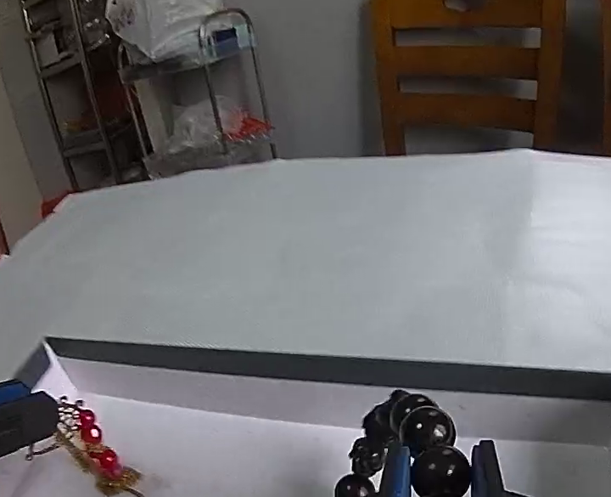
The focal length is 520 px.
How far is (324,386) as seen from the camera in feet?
0.690

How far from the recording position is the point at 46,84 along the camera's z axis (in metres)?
2.275

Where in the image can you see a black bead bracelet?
(443, 473)

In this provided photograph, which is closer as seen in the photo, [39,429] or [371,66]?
[39,429]

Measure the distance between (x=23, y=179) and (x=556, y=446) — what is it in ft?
8.446

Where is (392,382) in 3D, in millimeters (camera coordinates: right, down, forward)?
(33, 52, 196)

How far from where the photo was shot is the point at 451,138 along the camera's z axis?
1144 millimetres

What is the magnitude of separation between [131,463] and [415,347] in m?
0.155

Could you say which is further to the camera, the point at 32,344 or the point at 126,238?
the point at 126,238

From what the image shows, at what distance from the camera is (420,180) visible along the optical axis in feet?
1.396

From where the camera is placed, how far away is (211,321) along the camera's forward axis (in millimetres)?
319

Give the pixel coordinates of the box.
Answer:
[357,365]

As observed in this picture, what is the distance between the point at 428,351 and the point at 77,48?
2.411 metres

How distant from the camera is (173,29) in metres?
1.037

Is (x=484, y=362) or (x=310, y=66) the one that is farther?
(x=310, y=66)

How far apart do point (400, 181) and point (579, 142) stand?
0.763m

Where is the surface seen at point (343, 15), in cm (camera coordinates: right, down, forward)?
(6.0, -54.2, 113.4)

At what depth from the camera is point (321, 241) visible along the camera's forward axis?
1.223ft

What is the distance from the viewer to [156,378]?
24.9 centimetres
